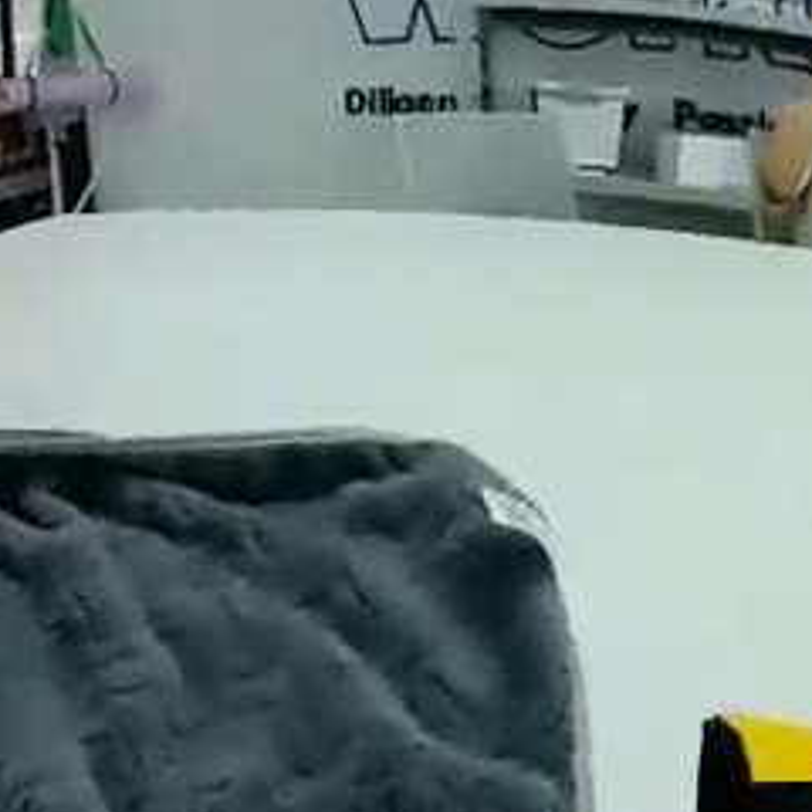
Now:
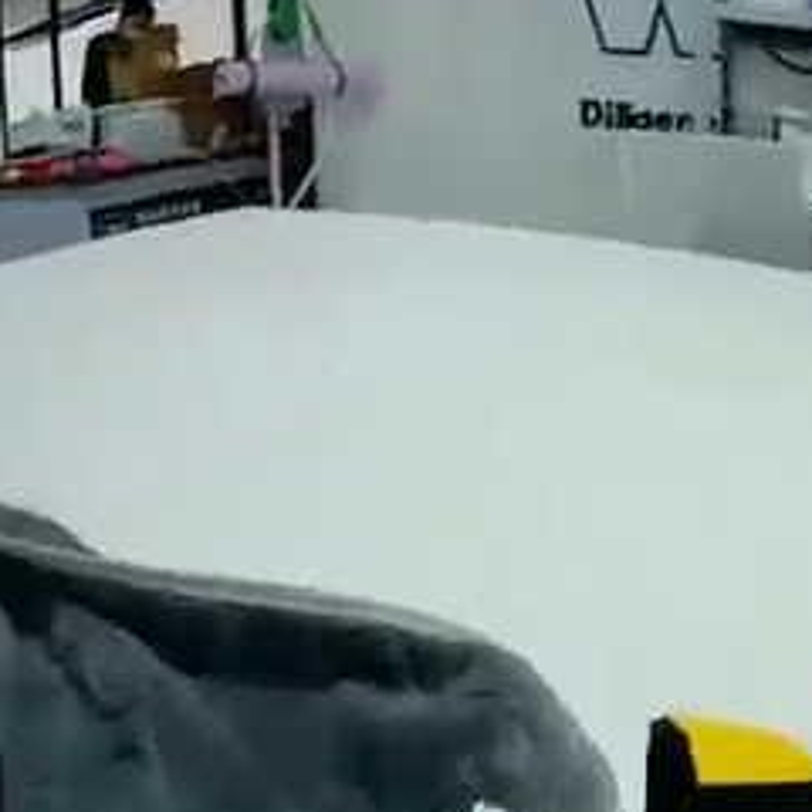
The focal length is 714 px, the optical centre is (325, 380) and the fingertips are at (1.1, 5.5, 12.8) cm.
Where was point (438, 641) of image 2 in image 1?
[400, 444]
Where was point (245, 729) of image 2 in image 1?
[291, 538]
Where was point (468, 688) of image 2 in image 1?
[435, 463]
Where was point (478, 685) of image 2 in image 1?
[438, 459]
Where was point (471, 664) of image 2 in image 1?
[431, 451]
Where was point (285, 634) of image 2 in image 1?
[305, 457]
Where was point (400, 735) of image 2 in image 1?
[401, 500]
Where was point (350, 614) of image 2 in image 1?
[341, 439]
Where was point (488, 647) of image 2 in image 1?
[438, 442]
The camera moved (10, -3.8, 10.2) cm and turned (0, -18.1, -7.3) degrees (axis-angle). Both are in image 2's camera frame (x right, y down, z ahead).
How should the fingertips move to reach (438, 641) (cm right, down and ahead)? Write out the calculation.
Same point in image 1: (400, 444)
Lens distortion: small
Without the rotation = (400, 444) rotated by (0, 18.1, 7.3) degrees = (634, 475)
Parallax in x = 634 - 438 = 196 px
Pixels from centre = 634 - 325 = 309 px
Depth = (focal length · move right - pixels from centre · move ahead) / parallax = (714 · 10 - 309 · 10.2) / 196 = (7140 - 3151.8) / 196 = 3988.2 / 196 = 20.3 cm
Right of the camera ≈ 3.4 cm
Down from the camera ≈ 7.9 cm
From the fingertips = (right, down, depth) - fingertips = (3.4, 7.9, 20.3) - (1.1, 5.5, 12.8) = (2.3, 2.4, 7.5) cm
Is that point where the fingertips would close? no
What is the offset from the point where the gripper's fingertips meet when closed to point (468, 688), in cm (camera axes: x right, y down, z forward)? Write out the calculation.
Same point in image 1: (435, 463)
Lens distortion: noticeable, but triangulation still works here
Without the rotation = (435, 463) rotated by (0, 18.1, 7.3) degrees = (672, 502)
Parallax in x = 672 - 468 = 204 px
Pixels from centre = 672 - 325 = 347 px
Depth = (focal length · move right - pixels from centre · move ahead) / parallax = (714 · 10 - 347 · 10.2) / 204 = (7140 - 3539.4) / 204 = 3600.6 / 204 = 17.6 cm
Right of the camera ≈ 3.8 cm
Down from the camera ≈ 8.3 cm
From the fingertips = (right, down, depth) - fingertips = (3.8, 8.3, 17.6) - (1.1, 5.5, 12.8) = (2.7, 2.8, 4.8) cm
Is that point where the fingertips would close? no
